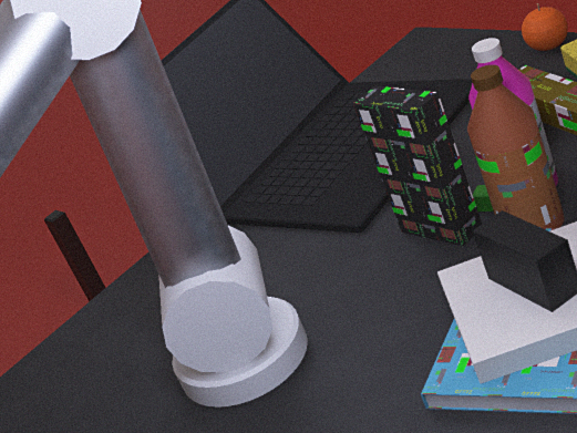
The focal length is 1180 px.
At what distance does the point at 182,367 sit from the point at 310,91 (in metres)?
0.575

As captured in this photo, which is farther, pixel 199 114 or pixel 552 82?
pixel 199 114

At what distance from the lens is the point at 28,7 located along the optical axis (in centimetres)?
98.6

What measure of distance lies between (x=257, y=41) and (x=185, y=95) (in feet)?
0.527

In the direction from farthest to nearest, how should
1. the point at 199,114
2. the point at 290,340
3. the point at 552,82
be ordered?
1. the point at 199,114
2. the point at 552,82
3. the point at 290,340

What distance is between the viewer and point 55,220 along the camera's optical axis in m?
2.689

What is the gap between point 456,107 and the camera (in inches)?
60.49

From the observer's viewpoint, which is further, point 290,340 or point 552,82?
point 552,82

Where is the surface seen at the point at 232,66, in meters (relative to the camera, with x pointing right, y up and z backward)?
(-0.078, 0.207, -1.628)

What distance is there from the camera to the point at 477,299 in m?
1.130

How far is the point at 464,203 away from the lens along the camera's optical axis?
1281mm

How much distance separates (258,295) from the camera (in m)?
1.151

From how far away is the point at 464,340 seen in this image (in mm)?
1087

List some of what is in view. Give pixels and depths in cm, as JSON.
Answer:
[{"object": "box", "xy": [527, 260], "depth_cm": 105.9}, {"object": "bottle", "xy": [512, 153], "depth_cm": 119.7}]

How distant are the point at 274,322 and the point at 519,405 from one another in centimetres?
29.5

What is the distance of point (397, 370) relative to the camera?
3.798 feet

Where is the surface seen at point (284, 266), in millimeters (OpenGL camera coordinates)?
(-5, -59, -1388)

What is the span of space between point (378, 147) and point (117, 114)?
0.340m
